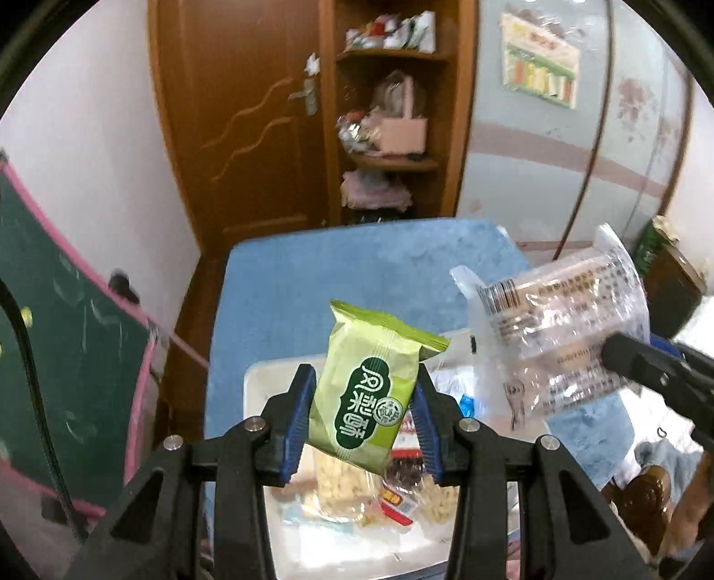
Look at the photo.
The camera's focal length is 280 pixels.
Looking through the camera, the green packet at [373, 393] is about 0.090 metres away.
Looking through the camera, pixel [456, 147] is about 0.798 metres away.
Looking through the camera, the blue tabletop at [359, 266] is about 0.530 metres away.
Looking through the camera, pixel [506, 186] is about 0.940 metres away.
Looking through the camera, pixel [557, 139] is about 0.794 metres away.
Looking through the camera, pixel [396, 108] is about 0.849 metres away.
